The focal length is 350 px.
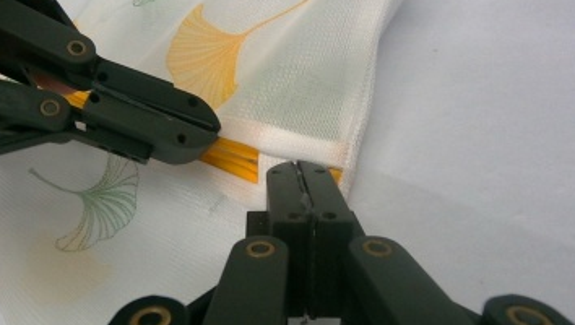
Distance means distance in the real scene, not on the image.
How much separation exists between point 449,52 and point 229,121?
7.4cm

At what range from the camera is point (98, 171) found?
0.15 m

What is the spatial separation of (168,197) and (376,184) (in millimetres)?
75

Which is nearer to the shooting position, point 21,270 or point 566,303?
point 566,303

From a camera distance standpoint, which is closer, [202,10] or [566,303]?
[566,303]

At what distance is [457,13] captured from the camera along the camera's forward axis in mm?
113

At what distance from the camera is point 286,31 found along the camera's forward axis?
13.3 cm

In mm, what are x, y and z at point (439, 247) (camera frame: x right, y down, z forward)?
(38, 21, 90)

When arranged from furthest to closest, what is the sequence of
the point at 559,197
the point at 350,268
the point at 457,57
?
1. the point at 457,57
2. the point at 559,197
3. the point at 350,268

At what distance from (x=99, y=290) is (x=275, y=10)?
0.13 meters

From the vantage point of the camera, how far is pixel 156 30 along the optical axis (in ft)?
0.55

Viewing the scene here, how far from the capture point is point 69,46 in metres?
0.10

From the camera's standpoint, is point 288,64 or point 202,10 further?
point 202,10

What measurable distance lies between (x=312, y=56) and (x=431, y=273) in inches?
3.06

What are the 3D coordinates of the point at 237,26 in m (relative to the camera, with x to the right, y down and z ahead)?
(-0.021, -0.056, 0.146)

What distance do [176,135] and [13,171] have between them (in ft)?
0.43

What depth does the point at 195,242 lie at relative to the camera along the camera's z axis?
11.7 centimetres

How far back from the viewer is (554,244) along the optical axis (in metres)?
0.08

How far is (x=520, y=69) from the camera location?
0.328 feet

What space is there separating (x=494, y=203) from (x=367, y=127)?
39mm

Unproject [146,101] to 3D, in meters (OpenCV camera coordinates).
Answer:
(-0.042, -0.018, 0.103)

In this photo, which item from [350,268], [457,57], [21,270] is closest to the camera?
[350,268]

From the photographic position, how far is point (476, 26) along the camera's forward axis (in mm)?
109
